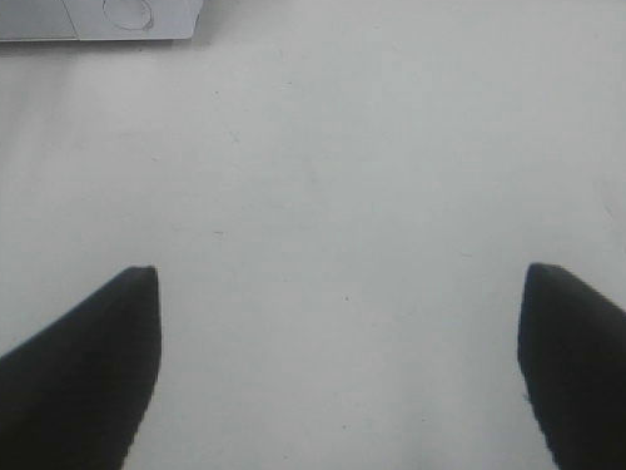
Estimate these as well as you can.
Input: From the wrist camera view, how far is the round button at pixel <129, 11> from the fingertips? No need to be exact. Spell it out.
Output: Forty-three centimetres
